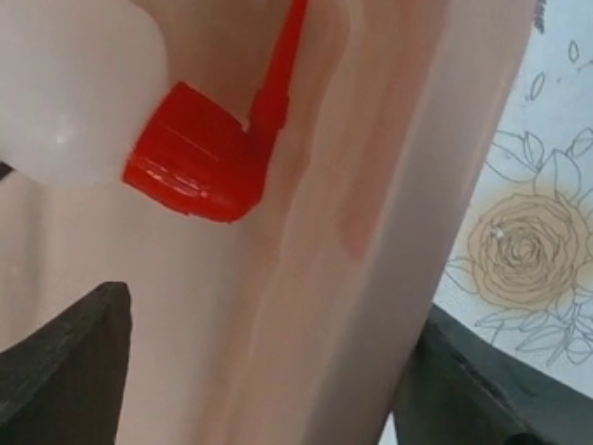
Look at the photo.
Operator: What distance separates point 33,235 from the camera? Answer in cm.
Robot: Maybe 26.3 cm.
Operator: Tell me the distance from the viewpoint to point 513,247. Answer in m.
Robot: The camera is 0.260 m from point 513,247.
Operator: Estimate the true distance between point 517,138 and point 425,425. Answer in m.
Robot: 0.158 m or so.
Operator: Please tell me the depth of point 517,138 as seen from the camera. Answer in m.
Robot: It's 0.251 m away.
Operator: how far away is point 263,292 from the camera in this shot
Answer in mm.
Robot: 265 mm or so.
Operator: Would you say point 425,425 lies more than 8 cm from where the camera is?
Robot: Yes
